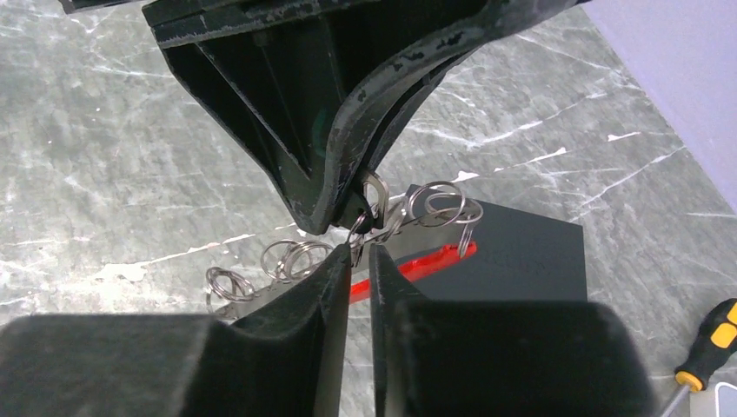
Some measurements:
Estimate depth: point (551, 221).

~32.9 cm.

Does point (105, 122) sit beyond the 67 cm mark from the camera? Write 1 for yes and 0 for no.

0

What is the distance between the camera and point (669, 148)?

~43.0 cm.

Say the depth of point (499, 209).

~32.4 cm.

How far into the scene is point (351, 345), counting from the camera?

~28.2 cm.

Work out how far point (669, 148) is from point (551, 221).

~22.5 cm.

